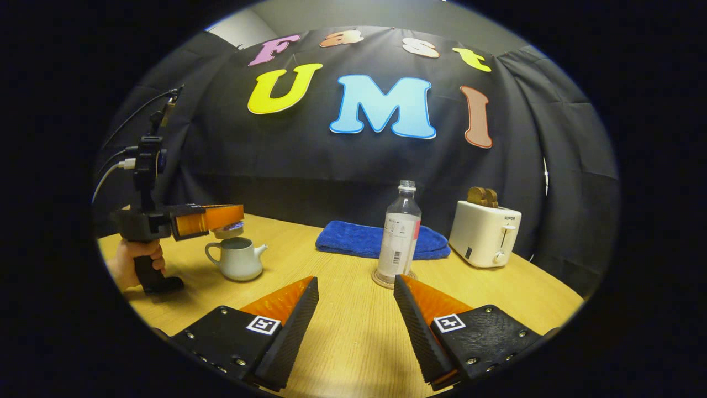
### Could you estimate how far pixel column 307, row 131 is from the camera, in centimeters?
Pixel column 307, row 131 sits about 54.0 cm away.

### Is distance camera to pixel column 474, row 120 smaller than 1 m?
Yes.

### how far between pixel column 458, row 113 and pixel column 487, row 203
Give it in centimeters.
Roughly 40.9 cm.

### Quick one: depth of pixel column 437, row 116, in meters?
I'd say 0.501 m.

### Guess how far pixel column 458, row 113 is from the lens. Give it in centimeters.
Around 49.1 cm.

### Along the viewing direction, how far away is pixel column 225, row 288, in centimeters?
Somewhere near 18.7 cm.

